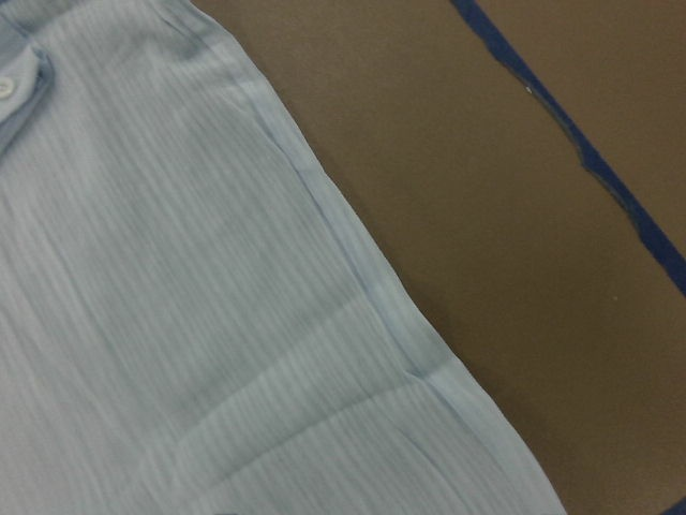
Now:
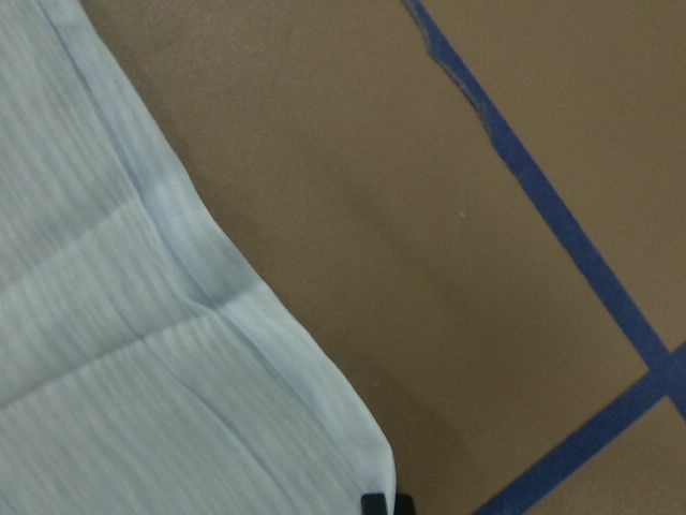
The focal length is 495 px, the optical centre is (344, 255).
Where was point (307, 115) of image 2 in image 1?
[484, 225]
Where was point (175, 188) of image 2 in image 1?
[389, 288]
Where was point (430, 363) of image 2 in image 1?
[591, 421]
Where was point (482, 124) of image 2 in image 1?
[630, 226]
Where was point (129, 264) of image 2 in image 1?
[360, 344]
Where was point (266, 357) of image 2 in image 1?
[463, 415]
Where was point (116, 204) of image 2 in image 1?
[348, 300]
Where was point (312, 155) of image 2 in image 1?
[489, 257]
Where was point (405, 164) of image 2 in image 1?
[565, 262]
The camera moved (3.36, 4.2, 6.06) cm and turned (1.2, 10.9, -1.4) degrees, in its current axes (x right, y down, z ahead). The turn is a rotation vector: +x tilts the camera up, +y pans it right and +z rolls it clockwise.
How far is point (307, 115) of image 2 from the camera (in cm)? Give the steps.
Match in image 1: (484, 225)
Lens distortion: small
With the camera's turn undone = (484, 225) rotated by (-1.2, -10.9, 1.4) degrees = (387, 238)
Disparity in y = 238 - 115 = 123 px
Pixels from centre = 238 - 255 = -17 px
Depth = (focal length * move down - pixels from centre * move ahead) / disparity = (495 * 4.2 - (-17) * 6.06) / 123 = (2079 - (-103.02)) / 123 = 2182.02 / 123 = 17.7 cm
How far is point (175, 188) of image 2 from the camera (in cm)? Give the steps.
Match in image 1: (389, 288)
Lens distortion: small
With the camera's turn undone = (389, 288) rotated by (-1.2, -10.9, 1.4) degrees = (294, 298)
Disparity in x = 294 - 175 = 119 px
Pixels from centre = 294 - 344 = -50 px
Depth = (focal length * move right - pixels from centre * move ahead) / disparity = (495 * 3.36 - (-50) * 6.06) / 119 = (1663.2 - (-303)) / 119 = 1966.2 / 119 = 16.5 cm
